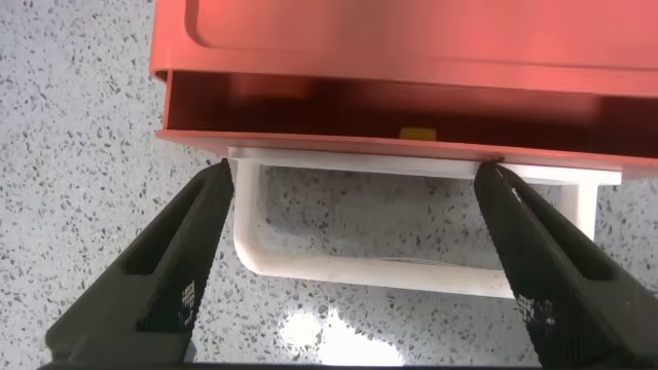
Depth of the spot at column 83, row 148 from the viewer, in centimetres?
The spot at column 83, row 148 sits about 19.7 centimetres away.
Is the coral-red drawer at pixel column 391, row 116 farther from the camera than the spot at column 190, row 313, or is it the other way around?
Farther: the coral-red drawer at pixel column 391, row 116
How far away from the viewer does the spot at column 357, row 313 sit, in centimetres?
Somewhere near 18.3 centimetres.
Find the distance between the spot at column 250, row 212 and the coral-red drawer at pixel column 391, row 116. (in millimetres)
Roughly 85 millimetres.
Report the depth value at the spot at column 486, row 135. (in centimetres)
About 16.9 centimetres from the camera.
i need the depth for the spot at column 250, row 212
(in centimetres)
It's roughly 15.5 centimetres from the lens.
